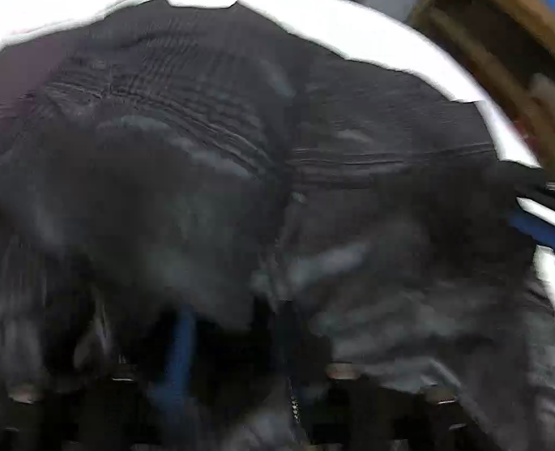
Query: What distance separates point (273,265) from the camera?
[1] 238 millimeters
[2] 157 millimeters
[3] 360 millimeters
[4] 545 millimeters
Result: 2
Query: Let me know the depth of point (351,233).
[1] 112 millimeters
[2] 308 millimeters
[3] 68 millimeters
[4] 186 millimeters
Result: 4
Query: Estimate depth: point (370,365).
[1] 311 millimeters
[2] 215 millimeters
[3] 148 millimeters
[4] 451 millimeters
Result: 3
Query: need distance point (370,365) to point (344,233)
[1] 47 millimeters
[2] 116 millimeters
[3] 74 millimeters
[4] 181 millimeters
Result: 3
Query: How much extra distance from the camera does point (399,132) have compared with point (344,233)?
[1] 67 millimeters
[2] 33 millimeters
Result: 1
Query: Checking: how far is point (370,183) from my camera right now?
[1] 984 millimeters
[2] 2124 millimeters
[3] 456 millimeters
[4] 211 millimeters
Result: 4
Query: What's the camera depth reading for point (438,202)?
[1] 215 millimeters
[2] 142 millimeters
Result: 1
